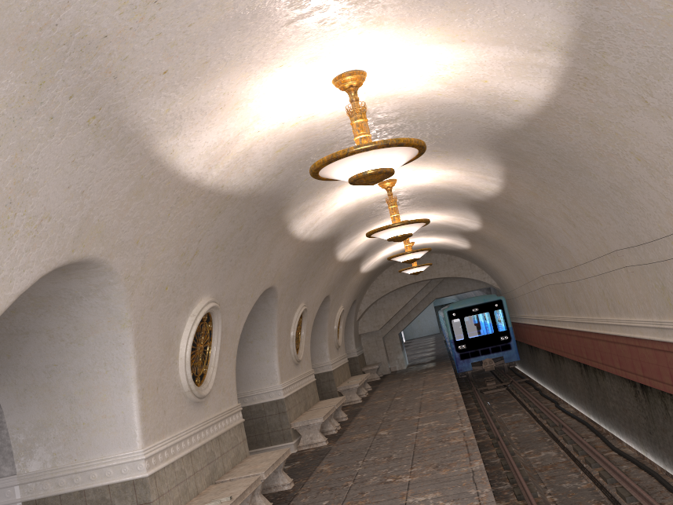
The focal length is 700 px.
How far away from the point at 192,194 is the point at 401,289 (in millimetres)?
19834

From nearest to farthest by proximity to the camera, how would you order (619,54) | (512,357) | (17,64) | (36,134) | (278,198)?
(17,64)
(36,134)
(619,54)
(278,198)
(512,357)

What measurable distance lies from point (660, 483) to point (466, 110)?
6.00 meters

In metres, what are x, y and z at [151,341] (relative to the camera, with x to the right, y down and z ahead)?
(-1.83, 0.88, 6.95)

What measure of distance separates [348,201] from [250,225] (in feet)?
9.69

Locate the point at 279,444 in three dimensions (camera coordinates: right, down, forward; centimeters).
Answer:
(-101, 343, 1244)

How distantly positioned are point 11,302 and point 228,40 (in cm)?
221

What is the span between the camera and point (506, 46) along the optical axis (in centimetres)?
530

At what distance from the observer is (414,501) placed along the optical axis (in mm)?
7351

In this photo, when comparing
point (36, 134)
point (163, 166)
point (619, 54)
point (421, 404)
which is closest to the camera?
point (36, 134)

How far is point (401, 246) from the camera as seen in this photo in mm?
20518

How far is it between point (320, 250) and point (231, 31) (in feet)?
28.4

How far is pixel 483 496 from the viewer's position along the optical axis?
695 centimetres

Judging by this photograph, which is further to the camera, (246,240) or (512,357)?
(512,357)

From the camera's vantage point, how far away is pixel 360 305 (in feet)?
81.9

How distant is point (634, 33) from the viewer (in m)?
4.38

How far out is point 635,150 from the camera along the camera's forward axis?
6086 mm

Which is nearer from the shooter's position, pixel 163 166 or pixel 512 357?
pixel 163 166

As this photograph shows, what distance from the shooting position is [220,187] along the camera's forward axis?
268 inches

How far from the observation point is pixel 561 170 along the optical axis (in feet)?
26.4

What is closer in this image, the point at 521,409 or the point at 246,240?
the point at 246,240

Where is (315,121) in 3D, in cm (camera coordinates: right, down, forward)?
(-21, -128, 681)

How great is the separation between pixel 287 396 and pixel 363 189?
428 centimetres
